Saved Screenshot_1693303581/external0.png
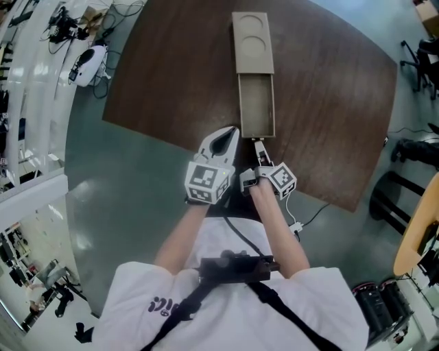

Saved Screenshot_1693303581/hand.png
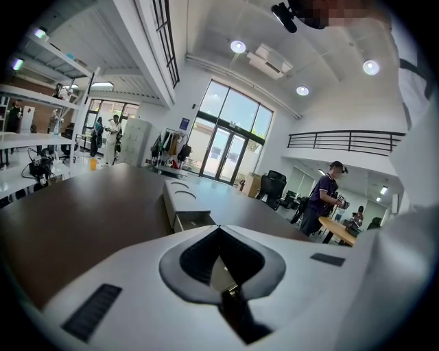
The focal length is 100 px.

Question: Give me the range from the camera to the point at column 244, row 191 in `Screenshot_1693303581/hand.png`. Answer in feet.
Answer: Close to 14.8 feet.

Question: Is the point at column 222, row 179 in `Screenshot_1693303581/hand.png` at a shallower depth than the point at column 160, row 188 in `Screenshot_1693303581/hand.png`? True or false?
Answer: False.

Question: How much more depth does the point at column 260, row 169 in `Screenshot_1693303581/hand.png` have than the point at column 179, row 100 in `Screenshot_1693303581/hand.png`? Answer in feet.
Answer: Just about 5.0 feet.

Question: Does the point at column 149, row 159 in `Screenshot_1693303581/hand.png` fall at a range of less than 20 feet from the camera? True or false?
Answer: True.

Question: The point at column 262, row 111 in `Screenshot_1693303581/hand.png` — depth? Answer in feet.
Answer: Maybe 15.3 feet.

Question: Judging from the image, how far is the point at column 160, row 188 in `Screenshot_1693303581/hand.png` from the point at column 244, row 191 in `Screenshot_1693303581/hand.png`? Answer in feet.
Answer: My estimate is 14.2 feet.

